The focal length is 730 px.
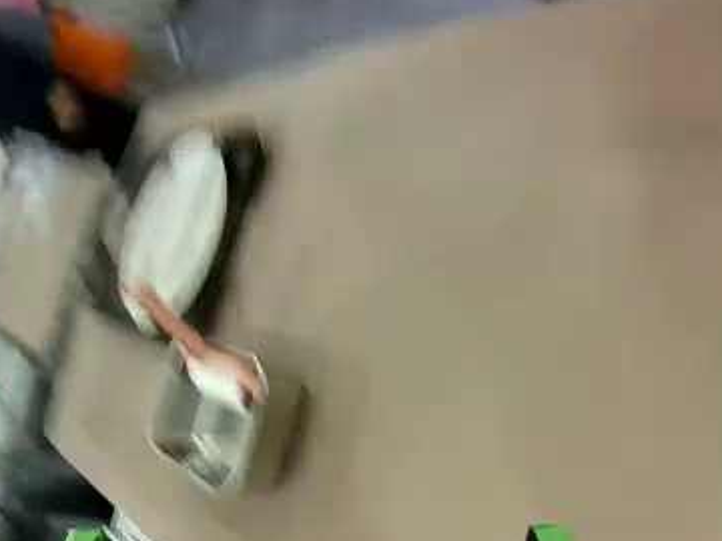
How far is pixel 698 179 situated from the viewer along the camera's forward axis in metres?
0.424

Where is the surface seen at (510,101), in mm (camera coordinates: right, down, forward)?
(120, -137, 569)

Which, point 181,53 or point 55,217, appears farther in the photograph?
point 181,53

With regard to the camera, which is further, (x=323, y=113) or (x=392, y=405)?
(x=323, y=113)

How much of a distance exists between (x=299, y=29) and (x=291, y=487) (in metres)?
2.357

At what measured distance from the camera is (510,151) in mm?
553

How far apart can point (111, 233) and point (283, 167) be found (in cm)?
46.9

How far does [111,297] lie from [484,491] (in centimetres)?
75.0

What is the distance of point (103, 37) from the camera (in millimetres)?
2999

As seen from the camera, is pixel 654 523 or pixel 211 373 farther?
pixel 211 373

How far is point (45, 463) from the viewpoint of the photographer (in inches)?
77.04

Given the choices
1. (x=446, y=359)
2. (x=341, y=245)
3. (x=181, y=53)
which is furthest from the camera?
(x=181, y=53)

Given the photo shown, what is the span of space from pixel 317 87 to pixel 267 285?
23.3 centimetres

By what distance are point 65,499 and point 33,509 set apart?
0.165 m

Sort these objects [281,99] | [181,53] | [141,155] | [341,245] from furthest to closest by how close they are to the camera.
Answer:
[181,53] > [141,155] > [281,99] > [341,245]

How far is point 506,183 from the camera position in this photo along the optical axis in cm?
54.5

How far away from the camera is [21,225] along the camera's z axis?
2.409 m

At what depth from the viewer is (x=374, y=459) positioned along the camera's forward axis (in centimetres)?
55.6

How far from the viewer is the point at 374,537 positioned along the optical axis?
0.529 meters

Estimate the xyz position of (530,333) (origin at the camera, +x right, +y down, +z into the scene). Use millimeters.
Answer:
(115, 42, 486)

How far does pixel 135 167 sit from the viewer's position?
1.158m

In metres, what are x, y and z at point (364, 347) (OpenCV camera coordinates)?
(0.003, 0.064, 0.606)

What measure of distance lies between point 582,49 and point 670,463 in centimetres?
31.5
